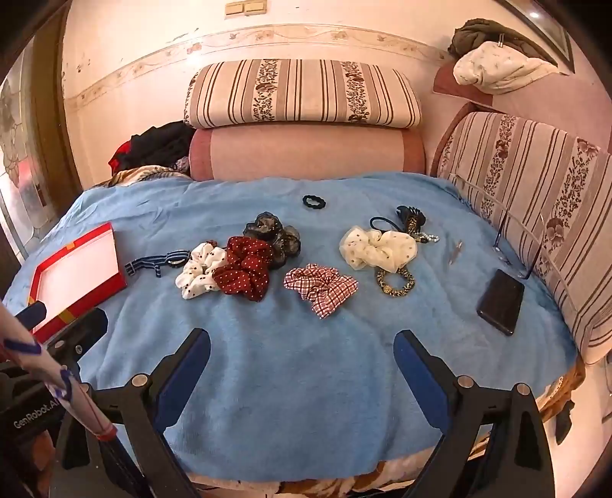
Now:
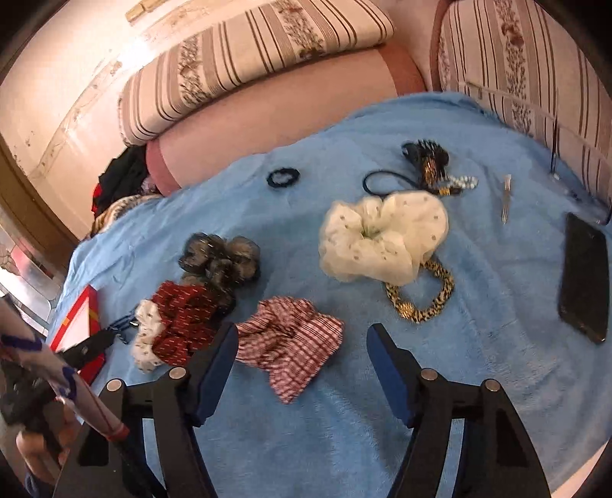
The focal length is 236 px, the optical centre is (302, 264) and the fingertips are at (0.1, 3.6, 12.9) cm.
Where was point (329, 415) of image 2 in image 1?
[349, 326]
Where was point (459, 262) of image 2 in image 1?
[420, 273]
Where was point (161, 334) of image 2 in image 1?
[224, 267]
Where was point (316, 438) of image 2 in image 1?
[340, 339]
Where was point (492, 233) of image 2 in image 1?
[441, 266]
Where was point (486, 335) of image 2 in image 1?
[432, 309]
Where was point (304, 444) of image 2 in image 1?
[332, 343]
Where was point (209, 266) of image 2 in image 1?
[274, 235]
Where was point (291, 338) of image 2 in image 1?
[327, 283]
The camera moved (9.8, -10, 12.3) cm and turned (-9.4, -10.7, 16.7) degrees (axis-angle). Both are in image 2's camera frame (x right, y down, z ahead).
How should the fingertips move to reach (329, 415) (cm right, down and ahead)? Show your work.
In image 1: (349, 326)
Lens distortion: too large to triangulate
Depth ~ 14.7 cm
Right of the camera ~ 2.0 cm
Down from the camera ~ 11.2 cm
From the fingertips = (right, down, depth) - fingertips = (2.0, 11.2, 14.7) - (0.1, 3.6, 12.9) = (1.9, 7.6, 1.8) cm
Between the fingers? no
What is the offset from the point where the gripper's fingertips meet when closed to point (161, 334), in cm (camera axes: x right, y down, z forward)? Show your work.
In image 1: (224, 267)
Lens distortion: too large to triangulate
Depth ~ 20.9 cm
Right of the camera ~ -14.9 cm
Down from the camera ~ 7.4 cm
From the fingertips = (right, down, depth) - fingertips = (-14.9, 7.4, 20.9) - (0.1, 3.6, 12.9) = (-15.0, 3.8, 8.0) cm
Between the fingers? no
